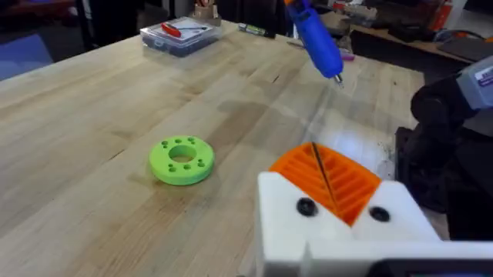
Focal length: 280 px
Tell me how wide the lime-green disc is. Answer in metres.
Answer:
0.086
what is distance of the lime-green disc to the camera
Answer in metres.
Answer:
0.413
